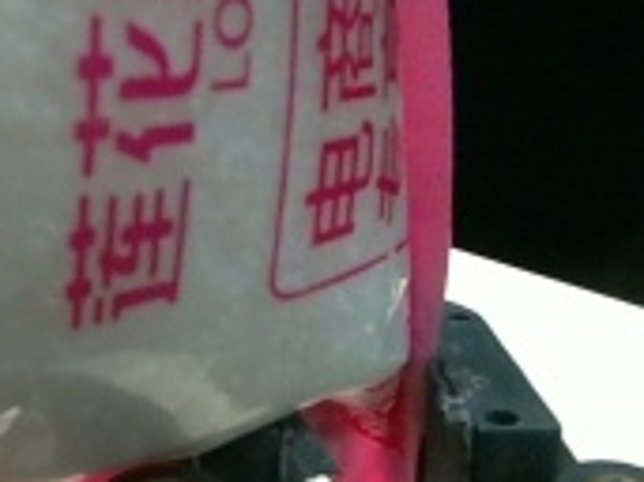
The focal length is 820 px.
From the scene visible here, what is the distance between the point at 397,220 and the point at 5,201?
3.8 cm

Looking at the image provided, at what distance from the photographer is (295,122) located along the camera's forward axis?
66 millimetres

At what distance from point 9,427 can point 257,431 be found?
0.026m

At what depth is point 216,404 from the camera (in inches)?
2.89

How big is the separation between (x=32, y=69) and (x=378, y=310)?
0.042 meters

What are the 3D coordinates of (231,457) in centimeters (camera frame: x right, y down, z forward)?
(-0.9, 2.1, 7.8)

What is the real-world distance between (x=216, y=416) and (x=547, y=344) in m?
0.225

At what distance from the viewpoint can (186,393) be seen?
2.77 inches

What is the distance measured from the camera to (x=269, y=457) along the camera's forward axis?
7.9 cm

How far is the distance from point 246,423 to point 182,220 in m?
0.024

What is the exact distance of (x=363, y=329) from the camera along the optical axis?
80 millimetres

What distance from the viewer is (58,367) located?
60mm

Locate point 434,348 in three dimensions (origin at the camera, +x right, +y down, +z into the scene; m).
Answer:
(0.012, 0.012, 0.090)

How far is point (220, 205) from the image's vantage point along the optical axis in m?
0.064

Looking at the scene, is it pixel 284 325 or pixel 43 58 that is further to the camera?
pixel 284 325

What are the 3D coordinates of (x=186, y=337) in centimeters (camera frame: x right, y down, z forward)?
(-1.1, 0.8, 6.7)

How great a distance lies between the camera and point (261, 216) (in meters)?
0.067

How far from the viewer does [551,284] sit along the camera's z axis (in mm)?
314
